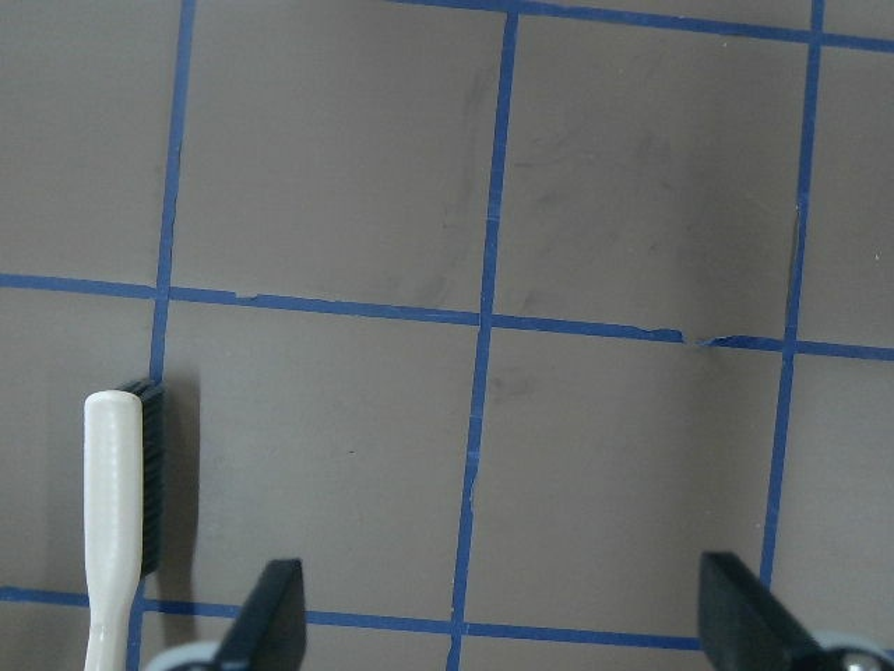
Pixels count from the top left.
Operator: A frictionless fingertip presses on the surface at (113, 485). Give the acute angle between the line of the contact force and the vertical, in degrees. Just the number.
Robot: 6
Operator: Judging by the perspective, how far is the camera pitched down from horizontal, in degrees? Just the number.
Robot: 88
